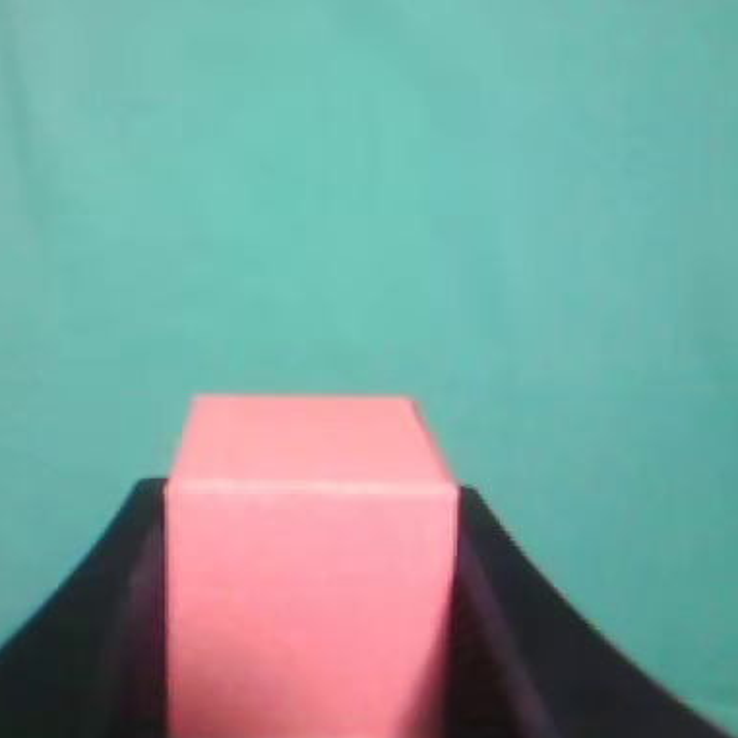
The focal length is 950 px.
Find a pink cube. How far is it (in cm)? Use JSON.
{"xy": [312, 506], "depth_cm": 9.6}
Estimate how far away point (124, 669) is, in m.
0.079
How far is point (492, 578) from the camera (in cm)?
9.2
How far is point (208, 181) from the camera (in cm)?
29.9
